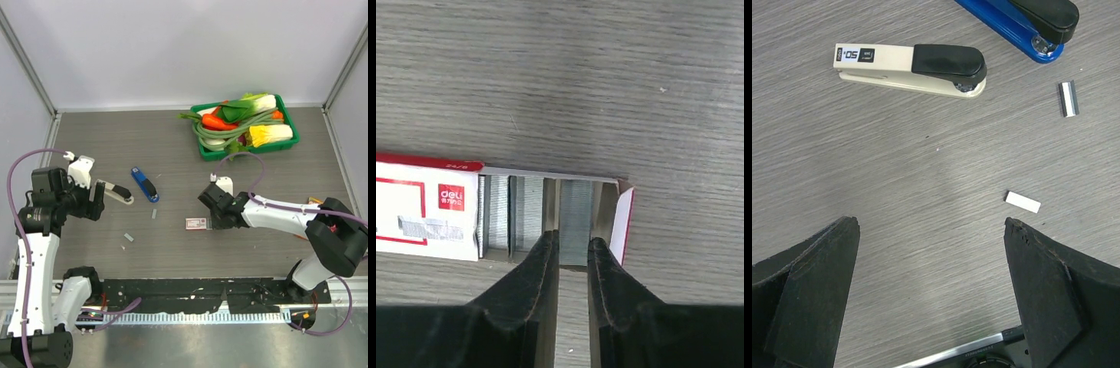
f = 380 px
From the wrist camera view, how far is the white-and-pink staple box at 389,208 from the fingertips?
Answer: 2.8 inches
